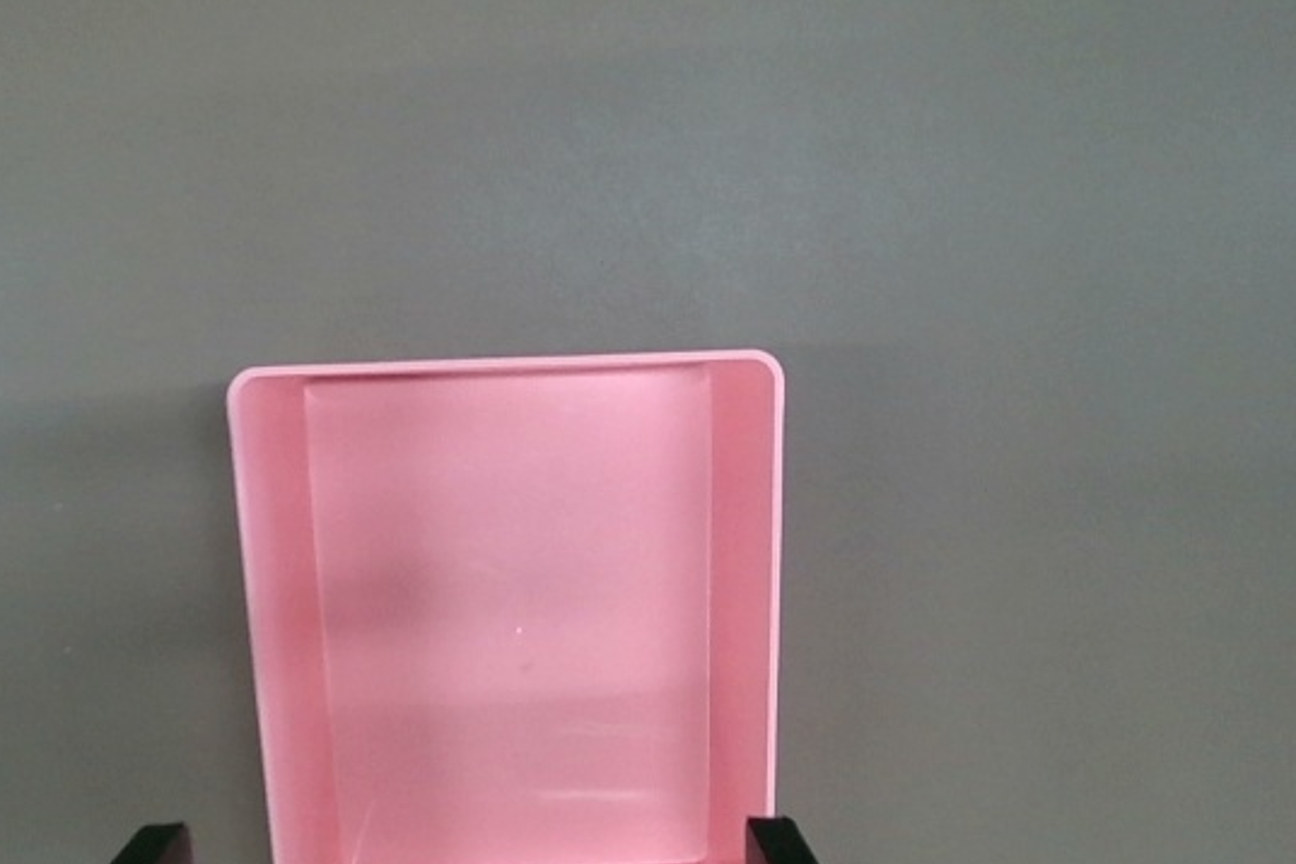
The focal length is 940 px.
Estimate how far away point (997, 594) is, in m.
0.53
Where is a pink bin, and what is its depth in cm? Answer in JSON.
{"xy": [512, 558], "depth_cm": 51.9}
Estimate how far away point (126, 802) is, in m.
0.55
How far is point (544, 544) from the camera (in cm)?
51.8
